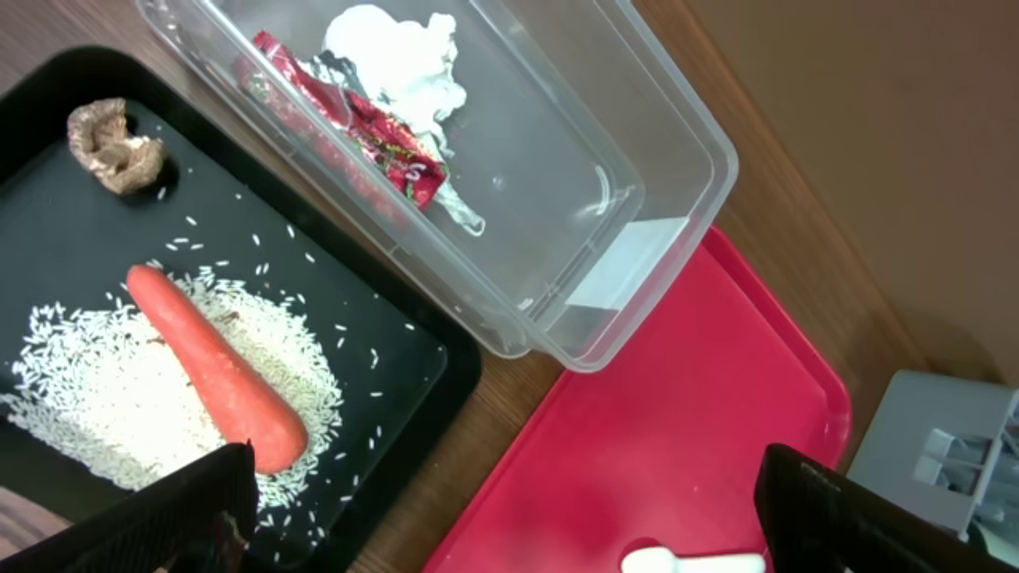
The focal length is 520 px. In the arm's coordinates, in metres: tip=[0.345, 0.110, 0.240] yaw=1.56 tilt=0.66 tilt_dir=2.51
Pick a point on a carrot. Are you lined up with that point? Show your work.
Carrot: at (215, 374)
Where the gripper would land if lowered straight down: (345, 364)
Error right in the image ≈ -0.068 m
Error up in the image ≈ -0.002 m
Image right, in the arm's axes = (cos(yaw), sin(yaw)) = (cos(1.56), sin(1.56)) = (0.011, 1.000)
Image up, in the arm's axes = (-sin(yaw), cos(yaw)) = (-1.000, 0.011)
Move = error right × image right + error up × image up = -0.068 × (0.011, 1.000) + (-0.002) × (-1.000, 0.011) = (0.001, -0.068) m
Target = tip + move = (0.345, 0.110) + (0.001, -0.068) = (0.346, 0.042) m
Length of the move = √(0.001² + (-0.068)²) = 0.068 m
Lined up (within 0.02 m)? 0.068 ≥ 0.02, so no
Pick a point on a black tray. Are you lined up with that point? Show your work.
Black tray: at (382, 344)
Where the gripper would land if lowered straight down: (345, 364)
Error right in the image ≈ 0.024 m
Error up in the image ≈ 0.012 m
Image right, in the arm's axes = (cos(yaw), sin(yaw)) = (cos(1.56), sin(1.56)) = (0.011, 1.000)
Image up, in the arm's axes = (-sin(yaw), cos(yaw)) = (-1.000, 0.011)
Move = error right × image right + error up × image up = 0.024 × (0.011, 1.000) + 0.012 × (-1.000, 0.011) = (-0.012, 0.024) m
Target = tip + move = (0.345, 0.110) + (-0.012, 0.024) = (0.333, 0.134) m
Length of the move = √((-0.012)² + 0.024²) = 0.027 m
Lined up (within 0.02 m)? 0.027 ≥ 0.02, so no
